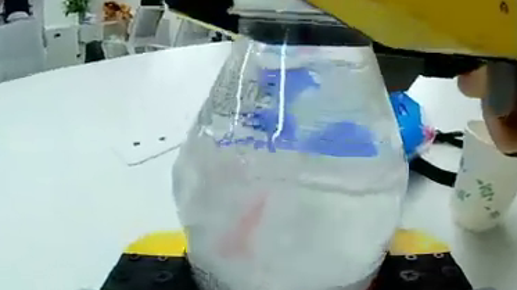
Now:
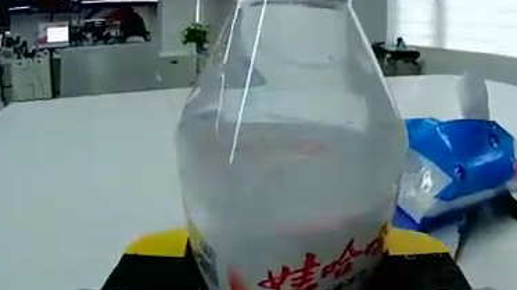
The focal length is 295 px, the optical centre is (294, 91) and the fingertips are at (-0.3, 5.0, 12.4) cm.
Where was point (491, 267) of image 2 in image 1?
[419, 224]
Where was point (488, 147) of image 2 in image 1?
[399, 117]
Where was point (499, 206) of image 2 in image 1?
[412, 167]
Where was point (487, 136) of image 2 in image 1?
[397, 106]
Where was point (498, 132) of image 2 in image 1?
[404, 100]
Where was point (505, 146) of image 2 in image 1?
[412, 113]
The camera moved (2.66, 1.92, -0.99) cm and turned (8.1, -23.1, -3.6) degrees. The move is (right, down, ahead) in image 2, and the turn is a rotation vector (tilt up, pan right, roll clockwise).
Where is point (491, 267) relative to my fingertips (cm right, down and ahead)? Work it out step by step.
Same point in image 1: (419, 224)
Lens distortion: too large to triangulate
Depth ≈ 14.9 cm
Right of the camera ≈ 14.3 cm
Down from the camera ≈ 12.7 cm
From the fingertips = (right, down, depth) - fingertips = (14.3, 12.7, 14.9) - (-0.3, 5.0, 12.4) = (14.6, 7.7, 2.5) cm
Would closing now pinch that exact spot? no
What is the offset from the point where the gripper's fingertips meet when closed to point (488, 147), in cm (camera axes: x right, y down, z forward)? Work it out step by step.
Same point in image 1: (399, 117)
Lens distortion: too large to triangulate
Depth ≈ 21.7 cm
Right of the camera ≈ 17.3 cm
Down from the camera ≈ 5.0 cm
From the fingertips = (right, down, depth) - fingertips = (17.3, 5.0, 21.7) - (-0.3, 5.0, 12.4) = (17.6, 0.0, 9.3) cm
Would closing now pinch that exact spot? no
